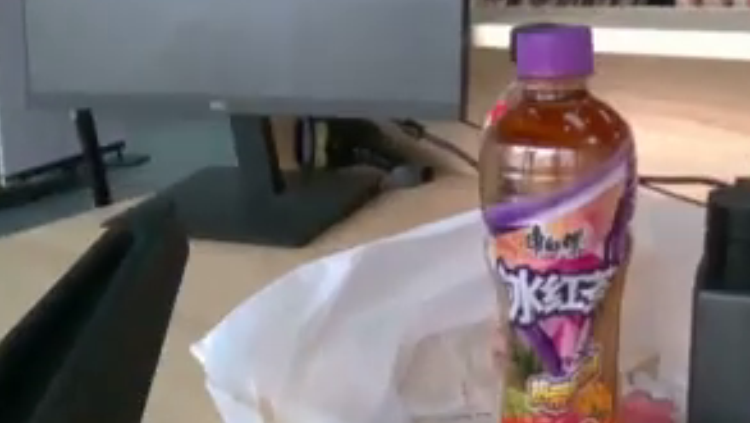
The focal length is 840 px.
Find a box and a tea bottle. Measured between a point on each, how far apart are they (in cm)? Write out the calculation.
Box: at (738, 334), depth: about 38.4 cm
Tea bottle: at (561, 273), depth: about 33.2 cm
Gap in the image plane: about 9.2 cm
Depth gap = 38.4 - 33.2 = 5.2 cm
Distance = sqrt(gap in the image plane^2 + depth gap^2) = sqrt(9.2^2 + 5.2^2) = 10.6 cm
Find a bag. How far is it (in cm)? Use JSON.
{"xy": [380, 401], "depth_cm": 48.5}
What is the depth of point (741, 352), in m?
0.387
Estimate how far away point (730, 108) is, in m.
0.693
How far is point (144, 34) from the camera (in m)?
0.845
